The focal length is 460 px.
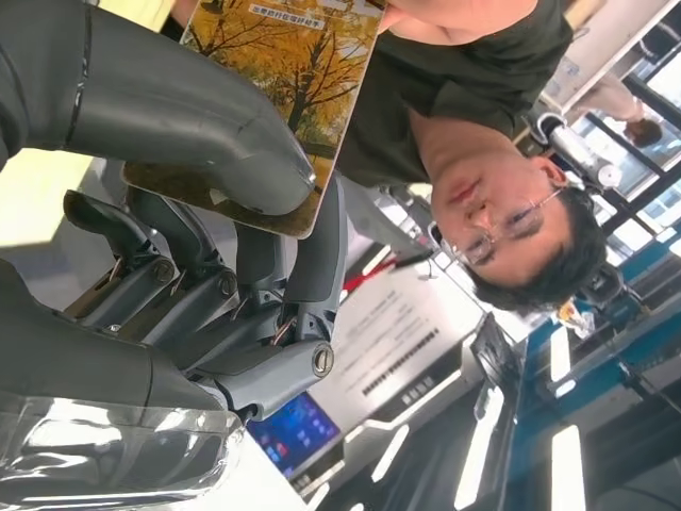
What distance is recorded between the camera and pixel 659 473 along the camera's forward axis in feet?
8.767

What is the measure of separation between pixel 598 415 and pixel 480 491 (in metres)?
1.003

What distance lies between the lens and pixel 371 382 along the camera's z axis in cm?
673.9

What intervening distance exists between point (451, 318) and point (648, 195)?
9.071 ft

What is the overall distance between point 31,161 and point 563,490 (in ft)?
10.436

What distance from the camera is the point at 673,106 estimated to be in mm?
5279

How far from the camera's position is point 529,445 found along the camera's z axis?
3603 mm

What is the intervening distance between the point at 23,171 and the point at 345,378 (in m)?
6.603

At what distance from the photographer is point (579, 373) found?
4.067 meters

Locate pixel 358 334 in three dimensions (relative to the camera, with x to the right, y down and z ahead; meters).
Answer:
(0.248, 1.189, 6.914)

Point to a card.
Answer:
[283,75]

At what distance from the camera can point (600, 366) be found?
12.915ft

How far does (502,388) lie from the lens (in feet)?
14.427

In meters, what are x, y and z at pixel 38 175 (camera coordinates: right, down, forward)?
(-0.396, -0.106, 0.565)

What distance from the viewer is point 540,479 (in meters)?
3.177
